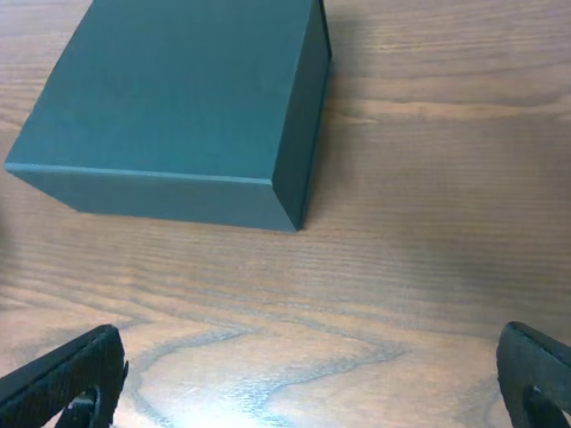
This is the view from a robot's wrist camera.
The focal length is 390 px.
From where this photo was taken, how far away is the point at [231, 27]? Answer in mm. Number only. 281
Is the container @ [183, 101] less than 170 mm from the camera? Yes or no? No
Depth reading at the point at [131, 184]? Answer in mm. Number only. 264
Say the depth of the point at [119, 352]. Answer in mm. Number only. 99
